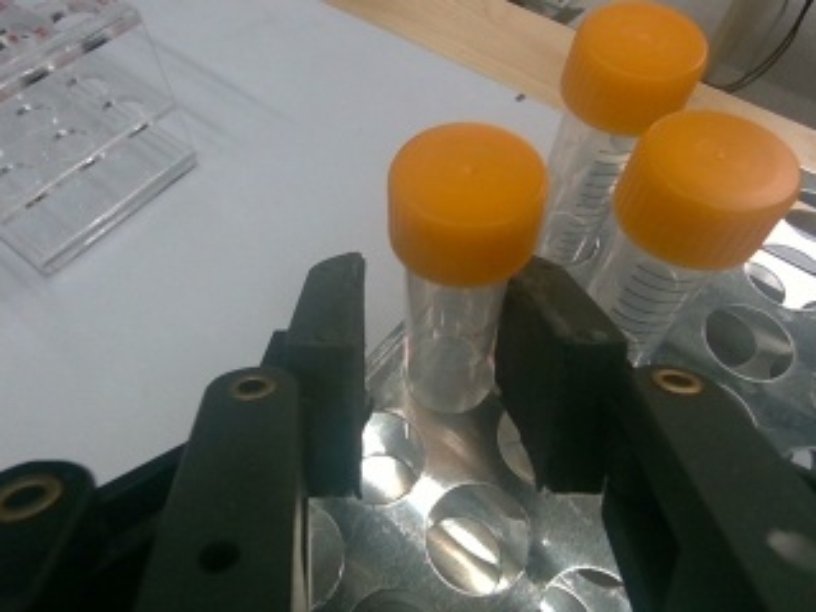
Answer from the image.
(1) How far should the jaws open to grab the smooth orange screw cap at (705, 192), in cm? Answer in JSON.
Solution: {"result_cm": 2.0}
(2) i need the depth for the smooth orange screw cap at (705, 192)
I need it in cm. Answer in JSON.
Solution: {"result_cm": 7.1}
